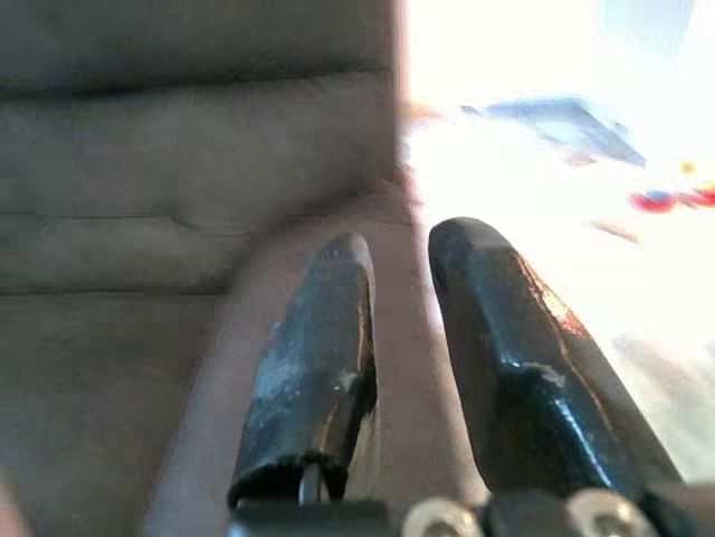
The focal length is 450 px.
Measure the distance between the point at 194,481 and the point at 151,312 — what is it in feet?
1.345

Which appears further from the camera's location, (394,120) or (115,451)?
(394,120)

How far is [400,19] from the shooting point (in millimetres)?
664

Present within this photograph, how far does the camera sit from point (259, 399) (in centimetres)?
5.9

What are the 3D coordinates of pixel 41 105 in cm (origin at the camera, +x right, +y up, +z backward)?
(-50.8, 24.7, -73.0)

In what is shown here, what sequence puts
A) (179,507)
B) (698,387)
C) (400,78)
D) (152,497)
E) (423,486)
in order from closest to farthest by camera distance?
(423,486) → (179,507) → (152,497) → (400,78) → (698,387)

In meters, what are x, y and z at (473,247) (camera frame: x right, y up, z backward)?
(0.020, 0.002, -0.074)

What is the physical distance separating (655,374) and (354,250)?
3.870ft

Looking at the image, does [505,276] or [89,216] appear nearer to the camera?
[505,276]

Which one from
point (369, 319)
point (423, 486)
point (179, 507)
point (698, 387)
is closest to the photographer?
point (369, 319)

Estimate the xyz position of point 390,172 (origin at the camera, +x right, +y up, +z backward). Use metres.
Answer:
(0.057, 0.134, -0.706)

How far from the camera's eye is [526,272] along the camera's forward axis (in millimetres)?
67

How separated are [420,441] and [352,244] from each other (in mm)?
287

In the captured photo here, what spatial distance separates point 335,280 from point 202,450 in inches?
15.36

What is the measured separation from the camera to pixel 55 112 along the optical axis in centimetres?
72.7

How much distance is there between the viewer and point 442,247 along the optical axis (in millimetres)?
86

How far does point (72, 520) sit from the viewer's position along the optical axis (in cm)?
42.2

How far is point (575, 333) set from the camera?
61 mm

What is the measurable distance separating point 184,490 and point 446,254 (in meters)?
0.385

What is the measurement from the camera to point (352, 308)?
6.4 cm

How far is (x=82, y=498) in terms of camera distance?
43.7cm

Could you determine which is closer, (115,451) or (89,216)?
(115,451)
